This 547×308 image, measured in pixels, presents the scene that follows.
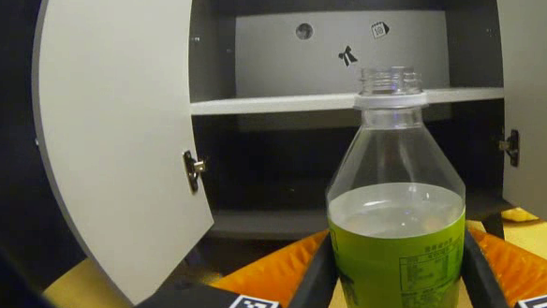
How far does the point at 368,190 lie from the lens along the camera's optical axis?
108mm

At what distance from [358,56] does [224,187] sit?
42.2 cm

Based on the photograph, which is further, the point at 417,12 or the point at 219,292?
the point at 417,12

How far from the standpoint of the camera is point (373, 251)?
104mm

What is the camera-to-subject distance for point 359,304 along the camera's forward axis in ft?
0.407

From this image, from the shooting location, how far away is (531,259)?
81mm

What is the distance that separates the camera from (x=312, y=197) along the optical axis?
0.554 meters

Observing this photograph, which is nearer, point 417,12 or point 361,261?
point 361,261

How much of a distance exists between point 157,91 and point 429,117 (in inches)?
20.77

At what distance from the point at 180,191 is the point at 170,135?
3.14 inches

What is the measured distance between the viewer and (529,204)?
29.7 centimetres

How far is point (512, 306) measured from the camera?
0.206 feet

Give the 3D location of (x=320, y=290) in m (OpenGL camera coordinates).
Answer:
(0.013, -0.066, -0.116)

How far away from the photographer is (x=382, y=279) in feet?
0.352

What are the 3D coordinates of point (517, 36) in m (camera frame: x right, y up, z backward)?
(0.309, 0.168, -0.263)

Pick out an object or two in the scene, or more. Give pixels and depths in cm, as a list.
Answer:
- cabinet (348, 32): 59.6 cm

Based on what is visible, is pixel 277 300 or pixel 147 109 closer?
pixel 277 300

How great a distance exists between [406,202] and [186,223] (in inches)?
13.53
